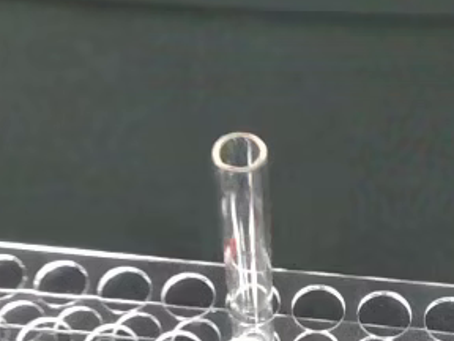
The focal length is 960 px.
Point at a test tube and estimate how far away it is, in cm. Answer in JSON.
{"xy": [240, 153], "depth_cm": 28.9}
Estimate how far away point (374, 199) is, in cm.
46.4
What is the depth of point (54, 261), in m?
0.434
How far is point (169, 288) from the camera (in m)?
0.432
